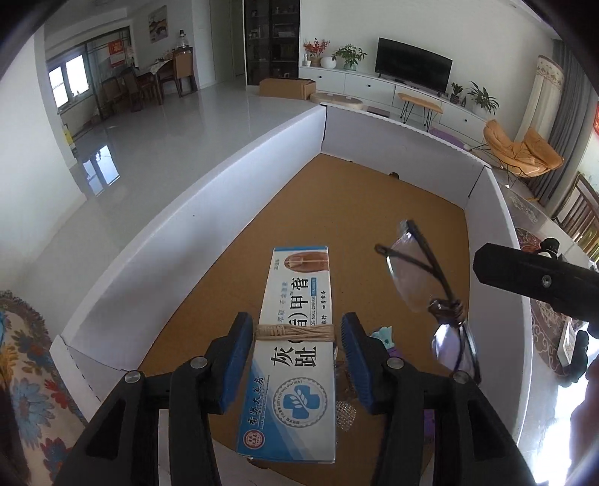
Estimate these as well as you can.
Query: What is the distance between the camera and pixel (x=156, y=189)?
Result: I'd estimate 122.7 cm.
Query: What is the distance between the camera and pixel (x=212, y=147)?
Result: I'd estimate 155.8 cm.
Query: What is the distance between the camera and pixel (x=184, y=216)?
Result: I'd estimate 17.0 cm.
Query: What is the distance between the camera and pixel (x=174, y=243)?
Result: I'd estimate 16.9 cm.
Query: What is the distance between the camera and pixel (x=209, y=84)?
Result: I'd estimate 330.7 cm.
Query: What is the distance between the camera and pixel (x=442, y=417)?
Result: I'd estimate 4.6 cm.
